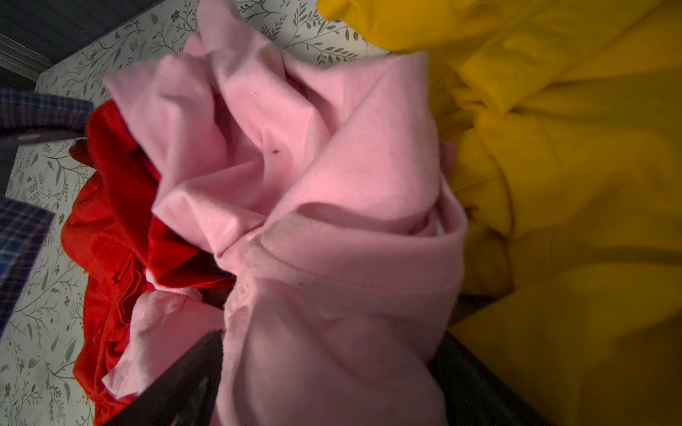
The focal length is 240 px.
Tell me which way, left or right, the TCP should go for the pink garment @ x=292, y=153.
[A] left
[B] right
[A] left
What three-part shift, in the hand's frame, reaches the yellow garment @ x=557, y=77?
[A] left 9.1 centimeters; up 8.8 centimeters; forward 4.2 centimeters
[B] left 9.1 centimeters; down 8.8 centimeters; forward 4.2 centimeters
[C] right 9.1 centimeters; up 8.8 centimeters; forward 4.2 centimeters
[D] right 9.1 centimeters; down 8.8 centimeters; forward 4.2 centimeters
[C] right 9.1 centimeters; up 8.8 centimeters; forward 4.2 centimeters
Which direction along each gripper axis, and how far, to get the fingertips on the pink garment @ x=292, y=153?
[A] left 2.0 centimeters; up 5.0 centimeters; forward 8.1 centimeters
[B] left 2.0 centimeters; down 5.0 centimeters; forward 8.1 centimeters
[A] left 2.0 centimeters; up 5.0 centimeters; forward 8.1 centimeters
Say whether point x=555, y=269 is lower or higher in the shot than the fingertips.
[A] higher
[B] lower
[A] higher
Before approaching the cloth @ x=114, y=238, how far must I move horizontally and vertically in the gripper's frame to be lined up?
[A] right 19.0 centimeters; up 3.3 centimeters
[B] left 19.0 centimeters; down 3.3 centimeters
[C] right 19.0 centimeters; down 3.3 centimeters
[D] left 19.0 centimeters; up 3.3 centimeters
[B] left 19.0 centimeters; down 3.3 centimeters
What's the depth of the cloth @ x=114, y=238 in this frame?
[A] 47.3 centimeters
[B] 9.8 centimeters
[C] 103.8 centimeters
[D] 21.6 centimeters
[D] 21.6 centimeters
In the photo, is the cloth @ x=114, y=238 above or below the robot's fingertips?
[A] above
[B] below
[A] above
